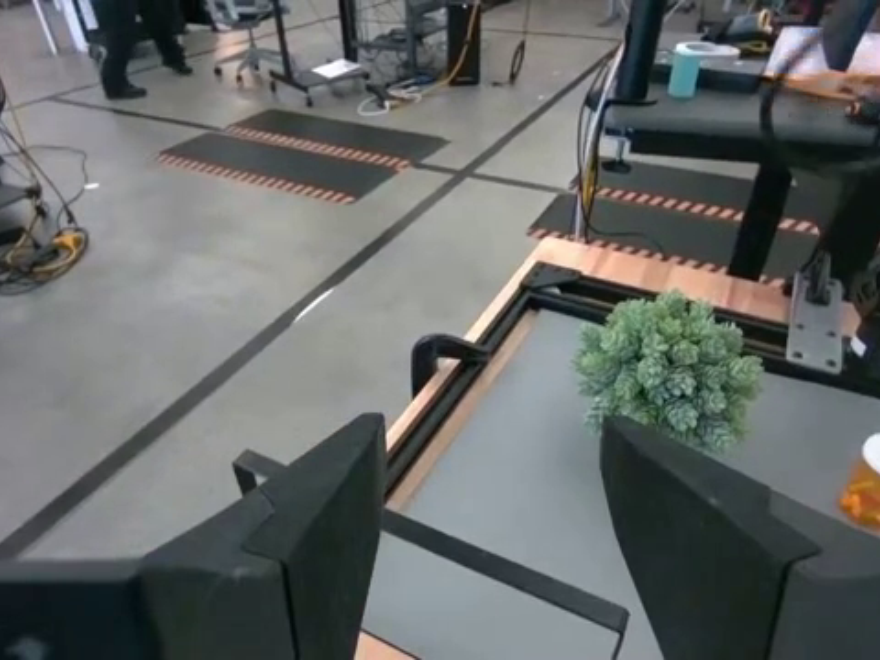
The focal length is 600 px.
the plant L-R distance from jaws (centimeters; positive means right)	15.6
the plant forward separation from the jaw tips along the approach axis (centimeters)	31.0
